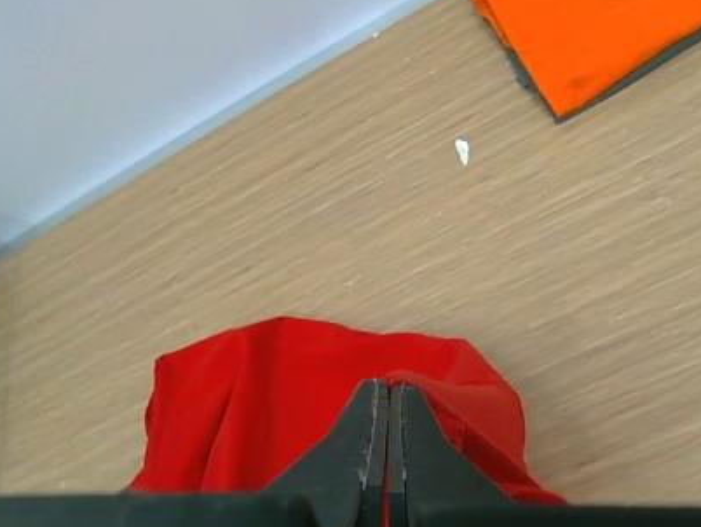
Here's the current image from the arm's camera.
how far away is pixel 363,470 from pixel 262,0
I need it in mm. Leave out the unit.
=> 668
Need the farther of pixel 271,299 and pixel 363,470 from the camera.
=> pixel 271,299
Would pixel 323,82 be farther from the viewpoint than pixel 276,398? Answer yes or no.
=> Yes.
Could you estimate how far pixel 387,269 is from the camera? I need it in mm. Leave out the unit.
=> 577
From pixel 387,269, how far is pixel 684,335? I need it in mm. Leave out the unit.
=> 240
